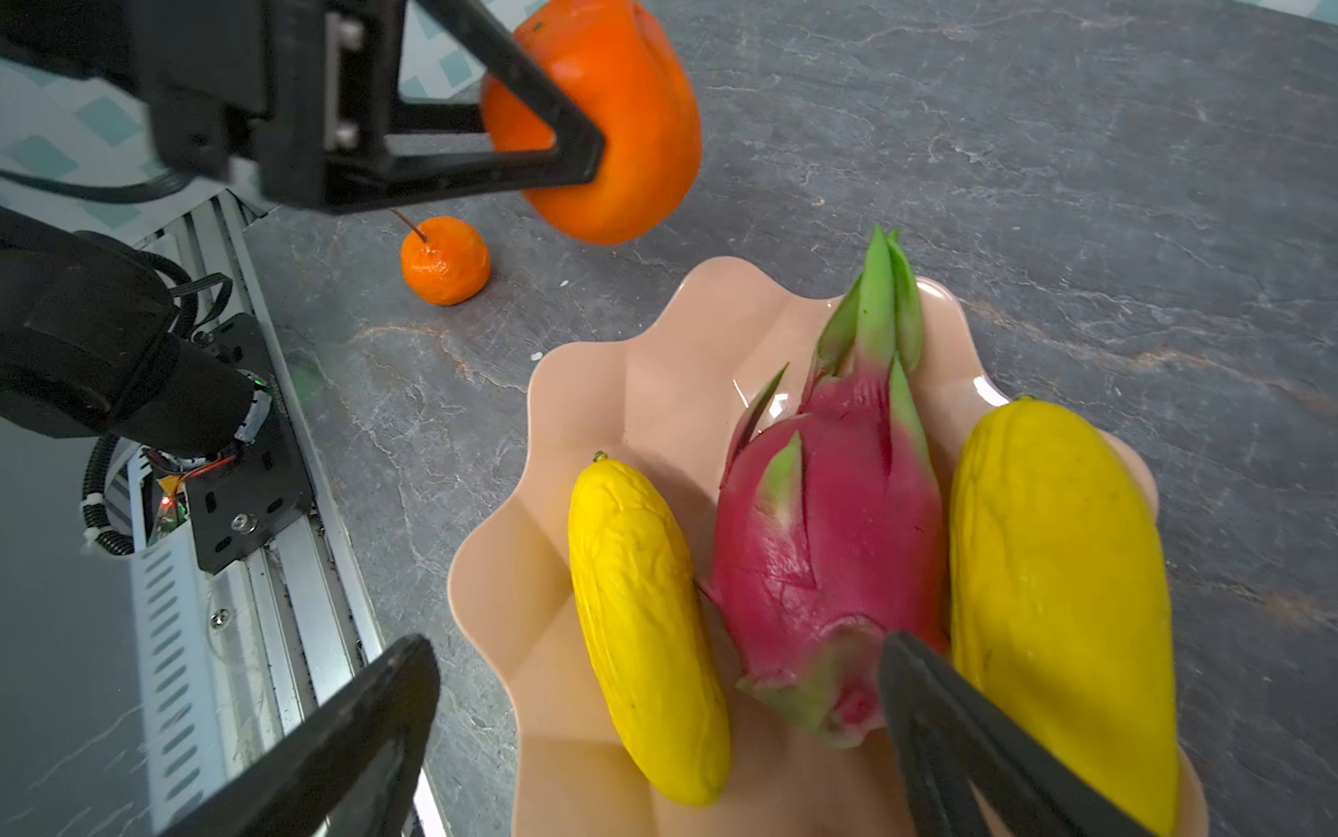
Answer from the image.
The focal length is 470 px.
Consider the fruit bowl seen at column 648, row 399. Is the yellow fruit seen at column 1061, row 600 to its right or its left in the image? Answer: Right
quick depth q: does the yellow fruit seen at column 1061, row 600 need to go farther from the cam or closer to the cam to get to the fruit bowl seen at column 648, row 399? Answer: Farther
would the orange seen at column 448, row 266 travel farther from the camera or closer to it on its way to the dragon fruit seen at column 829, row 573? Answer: Closer
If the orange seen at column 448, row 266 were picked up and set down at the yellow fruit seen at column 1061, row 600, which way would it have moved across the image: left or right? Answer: Right
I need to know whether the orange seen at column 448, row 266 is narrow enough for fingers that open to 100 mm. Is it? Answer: Yes
